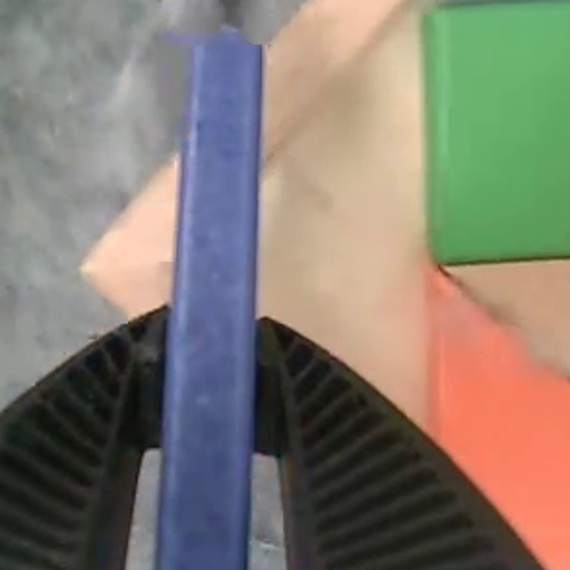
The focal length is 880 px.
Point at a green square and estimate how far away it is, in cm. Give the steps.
Position in the image: (559, 101)
Edges: (556, 0), (568, 255)
Size in pixels = √((568 - 556)² + (255 - 0)²) = 255 px
True size ≈ 3.6 cm
Distance = focal length × true size / size in pixels = 880 × 3.6 / 255 = 12.4 cm
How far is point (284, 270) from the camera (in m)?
0.135
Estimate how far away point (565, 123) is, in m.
0.124
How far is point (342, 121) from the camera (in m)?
0.130
